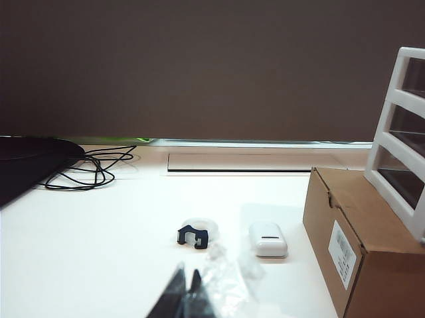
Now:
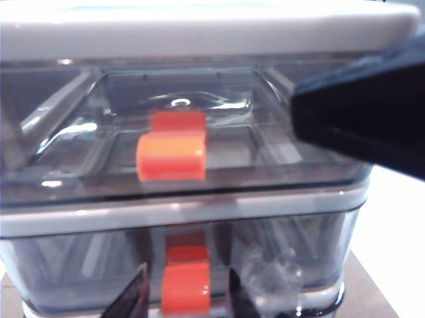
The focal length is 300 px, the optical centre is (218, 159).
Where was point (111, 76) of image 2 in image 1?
out of view
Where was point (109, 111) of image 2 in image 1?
out of view
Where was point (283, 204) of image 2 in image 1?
out of view
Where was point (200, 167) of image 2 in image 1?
out of view
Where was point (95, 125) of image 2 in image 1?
out of view
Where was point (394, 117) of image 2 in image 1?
out of view
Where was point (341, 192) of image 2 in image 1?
out of view
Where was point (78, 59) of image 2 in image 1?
out of view
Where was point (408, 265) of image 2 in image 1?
out of view
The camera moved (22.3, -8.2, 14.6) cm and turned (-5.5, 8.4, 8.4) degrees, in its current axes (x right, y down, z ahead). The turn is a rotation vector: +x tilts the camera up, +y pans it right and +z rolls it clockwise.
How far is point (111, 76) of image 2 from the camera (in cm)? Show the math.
Match in image 1: out of view, so can't triangulate
Depth by eye: about 8.0 cm
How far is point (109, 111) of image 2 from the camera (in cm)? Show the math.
Match in image 1: out of view, so can't triangulate
Depth by eye: about 8.5 cm
